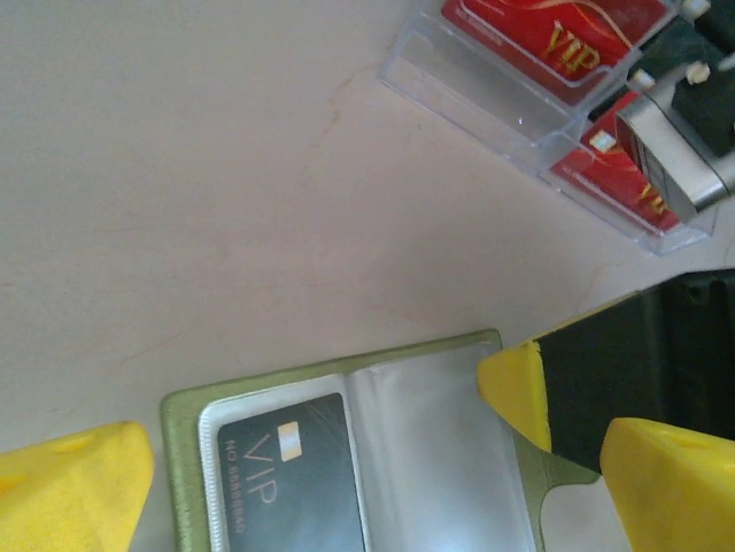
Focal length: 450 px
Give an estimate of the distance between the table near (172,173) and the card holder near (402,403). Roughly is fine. 13 centimetres.
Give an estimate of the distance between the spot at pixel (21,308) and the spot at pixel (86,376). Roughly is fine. 3 centimetres.
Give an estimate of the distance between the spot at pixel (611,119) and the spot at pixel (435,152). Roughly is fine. 9 centimetres.
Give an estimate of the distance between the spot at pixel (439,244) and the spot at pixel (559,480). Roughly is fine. 13 centimetres.
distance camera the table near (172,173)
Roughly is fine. 18 centimetres.
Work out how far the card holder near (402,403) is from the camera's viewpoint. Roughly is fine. 19 centimetres.
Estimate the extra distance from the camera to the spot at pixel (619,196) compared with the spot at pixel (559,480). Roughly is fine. 4 centimetres.
